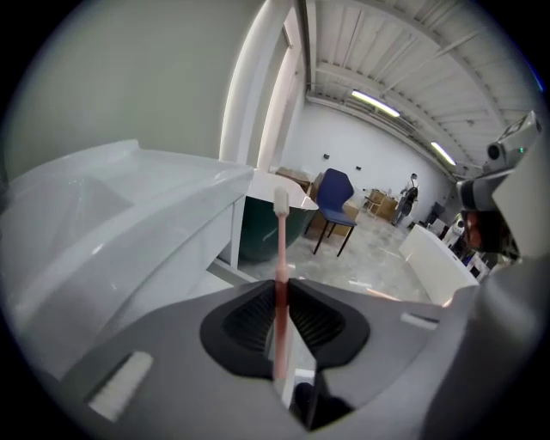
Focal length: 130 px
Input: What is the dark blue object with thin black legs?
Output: A chair
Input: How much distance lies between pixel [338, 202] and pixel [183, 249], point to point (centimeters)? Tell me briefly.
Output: Best guess: 151.8cm.
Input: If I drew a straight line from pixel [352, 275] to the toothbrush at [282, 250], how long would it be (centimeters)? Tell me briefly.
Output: Estimated: 141.0cm.
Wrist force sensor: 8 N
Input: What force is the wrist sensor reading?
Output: 8 N
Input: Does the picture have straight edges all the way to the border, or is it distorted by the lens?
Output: Distorted, with a fisheye look and dark corners
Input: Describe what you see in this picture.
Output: A gripper with black fingers holds a thin pink toothbrush upright in a white-walled workshop, with a white surface on the left and a blue chair, boxes and robotic equipment in the background.
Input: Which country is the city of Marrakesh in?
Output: Morocco
